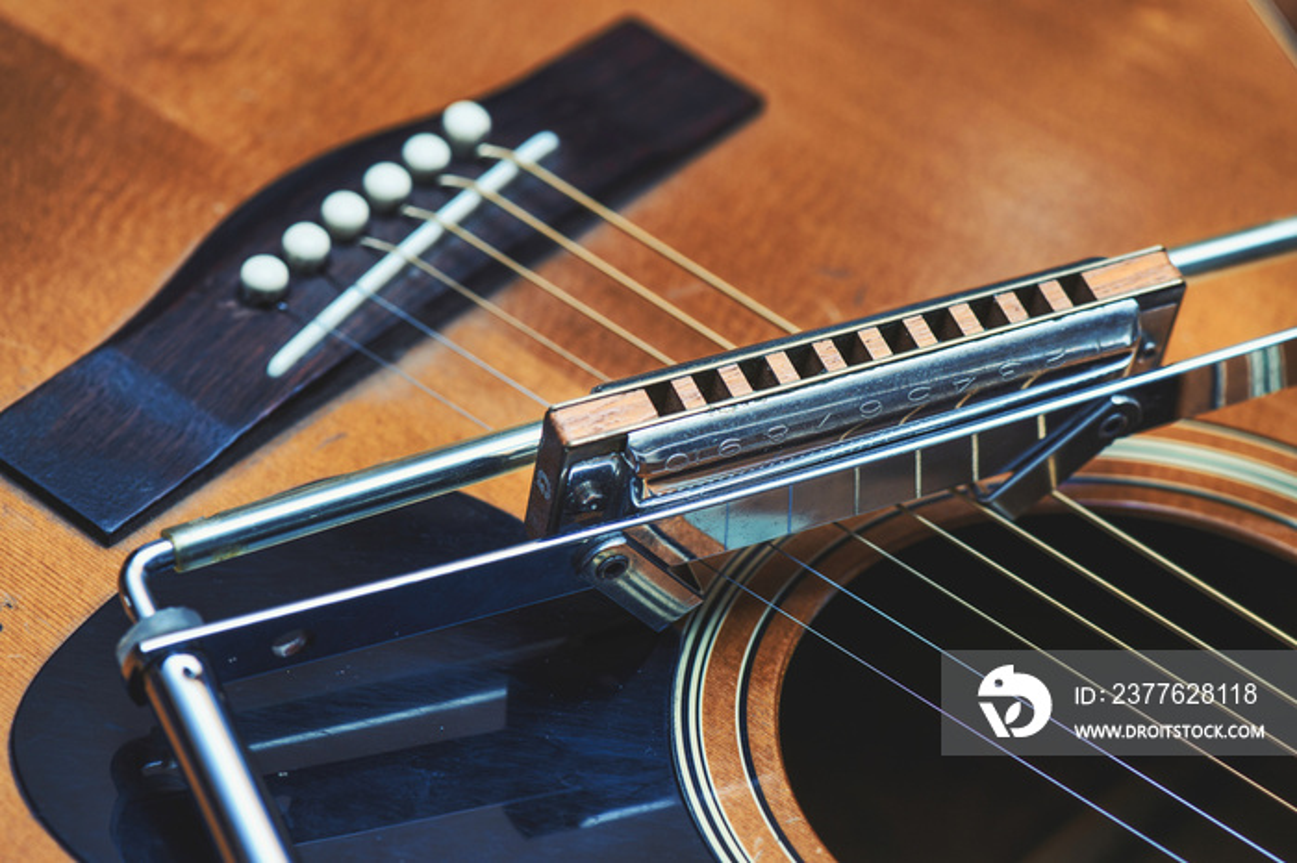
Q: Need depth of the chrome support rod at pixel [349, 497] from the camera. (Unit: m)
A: about 0.345 meters
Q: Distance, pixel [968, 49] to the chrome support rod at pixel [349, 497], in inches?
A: about 7.7 inches
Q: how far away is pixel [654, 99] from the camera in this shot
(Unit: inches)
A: about 17.9 inches
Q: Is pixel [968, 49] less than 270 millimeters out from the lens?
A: no
